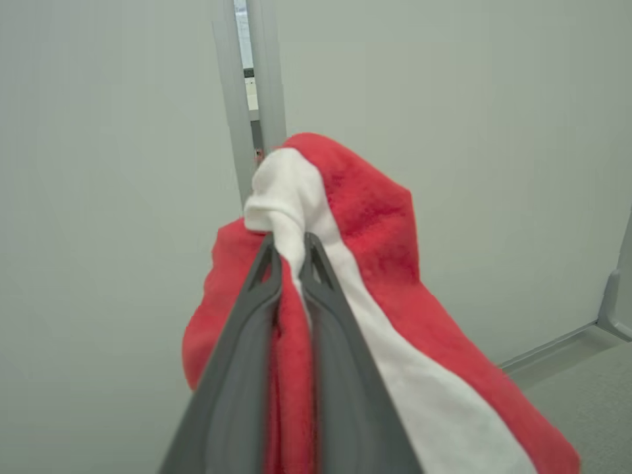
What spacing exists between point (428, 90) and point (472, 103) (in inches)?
3.73

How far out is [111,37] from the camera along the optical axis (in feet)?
1.147

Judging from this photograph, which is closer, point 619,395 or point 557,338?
point 619,395

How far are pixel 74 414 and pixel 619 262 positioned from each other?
1292 millimetres

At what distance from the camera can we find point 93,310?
44.0 centimetres

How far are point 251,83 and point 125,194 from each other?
22.9 centimetres

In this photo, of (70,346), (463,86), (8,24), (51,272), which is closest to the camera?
(8,24)

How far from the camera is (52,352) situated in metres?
0.435

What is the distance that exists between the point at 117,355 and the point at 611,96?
106.1 cm

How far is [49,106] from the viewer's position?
34.6cm

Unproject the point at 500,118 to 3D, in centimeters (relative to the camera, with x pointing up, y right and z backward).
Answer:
(21.2, 32.9, -59.9)

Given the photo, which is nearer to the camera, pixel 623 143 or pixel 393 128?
pixel 393 128

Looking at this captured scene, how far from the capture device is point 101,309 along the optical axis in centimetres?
44.3

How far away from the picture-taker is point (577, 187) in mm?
737

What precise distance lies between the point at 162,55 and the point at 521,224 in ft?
2.380

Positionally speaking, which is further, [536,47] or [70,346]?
[536,47]

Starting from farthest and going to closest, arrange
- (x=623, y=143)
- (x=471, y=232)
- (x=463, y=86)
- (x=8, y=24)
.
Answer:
(x=623, y=143) → (x=471, y=232) → (x=463, y=86) → (x=8, y=24)

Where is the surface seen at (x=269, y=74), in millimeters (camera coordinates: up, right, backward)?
(223, -63, -428)

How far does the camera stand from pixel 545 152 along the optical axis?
666 millimetres

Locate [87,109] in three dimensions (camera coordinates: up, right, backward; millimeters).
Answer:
(159, -284, -363)

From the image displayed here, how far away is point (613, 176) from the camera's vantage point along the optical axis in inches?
30.50

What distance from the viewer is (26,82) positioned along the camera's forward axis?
1.083 ft

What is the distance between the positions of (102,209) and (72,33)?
21.6 centimetres
